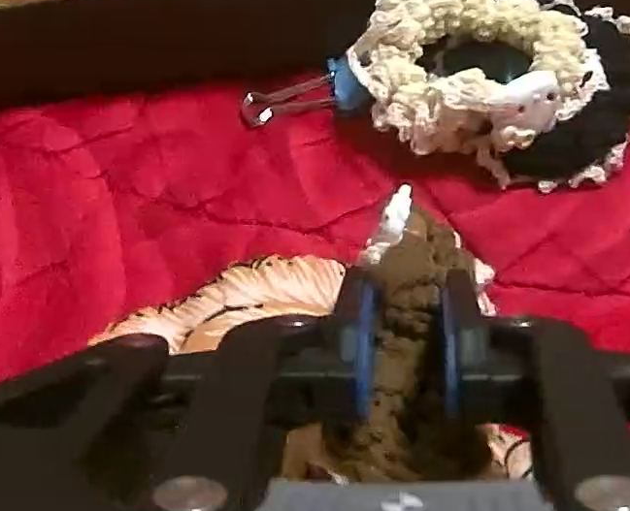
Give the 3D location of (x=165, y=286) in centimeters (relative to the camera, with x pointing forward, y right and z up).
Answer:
(18.7, -3.9, -0.9)

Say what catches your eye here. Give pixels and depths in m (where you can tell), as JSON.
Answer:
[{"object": "brown crochet scrunchie", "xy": [414, 272], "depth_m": 0.140}, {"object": "black open box", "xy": [315, 39], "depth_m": 0.221}, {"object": "cream scrunchie", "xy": [463, 49]}, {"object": "binder clip", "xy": [287, 102], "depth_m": 0.222}]

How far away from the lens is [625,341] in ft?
0.541

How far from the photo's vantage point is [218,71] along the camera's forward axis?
22.4cm

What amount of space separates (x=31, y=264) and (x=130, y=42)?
0.244 feet

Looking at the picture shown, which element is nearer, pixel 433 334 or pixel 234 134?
pixel 433 334

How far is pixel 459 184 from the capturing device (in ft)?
0.651

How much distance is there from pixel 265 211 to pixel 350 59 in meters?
0.050

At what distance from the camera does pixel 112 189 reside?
205 millimetres

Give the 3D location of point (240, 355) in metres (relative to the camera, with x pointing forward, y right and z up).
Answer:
(0.095, -0.010, -0.013)

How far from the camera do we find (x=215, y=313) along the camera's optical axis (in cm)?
18.0

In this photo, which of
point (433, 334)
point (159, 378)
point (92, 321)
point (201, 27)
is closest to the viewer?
point (159, 378)

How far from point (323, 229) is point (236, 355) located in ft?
0.335

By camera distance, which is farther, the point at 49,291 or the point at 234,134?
the point at 234,134

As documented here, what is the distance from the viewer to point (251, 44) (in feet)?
0.715

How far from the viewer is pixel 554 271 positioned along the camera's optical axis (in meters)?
0.180

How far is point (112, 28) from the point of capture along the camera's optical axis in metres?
0.205

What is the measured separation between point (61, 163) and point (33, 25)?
4.2 centimetres
